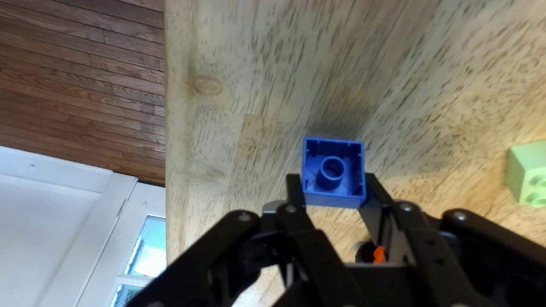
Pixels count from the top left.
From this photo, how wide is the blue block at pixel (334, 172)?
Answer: approximately 31 mm
